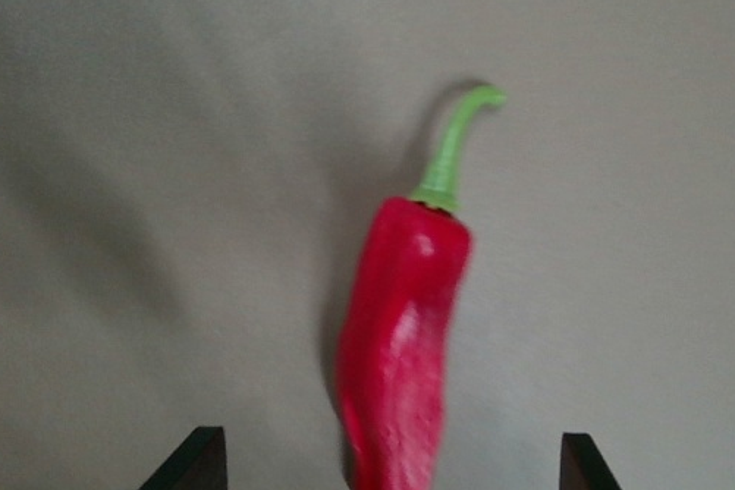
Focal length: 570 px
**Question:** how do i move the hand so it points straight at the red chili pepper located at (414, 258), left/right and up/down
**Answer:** 0.006 meters to the right, 0.058 meters up

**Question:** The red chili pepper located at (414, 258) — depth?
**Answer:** about 0.174 meters

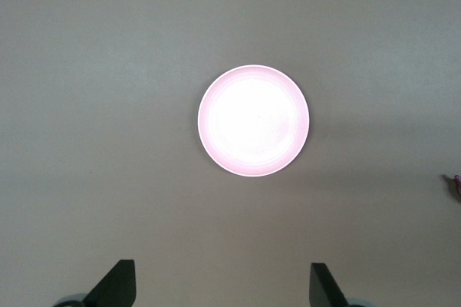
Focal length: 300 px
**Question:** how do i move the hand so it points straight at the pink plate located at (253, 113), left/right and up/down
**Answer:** 0.031 meters to the right, 0.127 meters up

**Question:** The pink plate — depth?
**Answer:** about 0.548 meters

